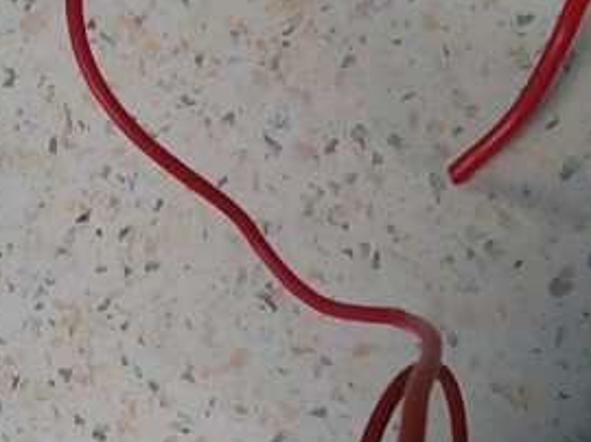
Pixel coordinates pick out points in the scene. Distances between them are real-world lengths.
1. How much is the distance from pixel (51, 55) to pixel (237, 211)? Spell it out.
Two inches.
2. What's the camera's distance to pixel (290, 134)? Spell it out.
Six inches.
3. Compute the depth of pixel (51, 55) in camera coordinates. Spell it out.
Six inches.
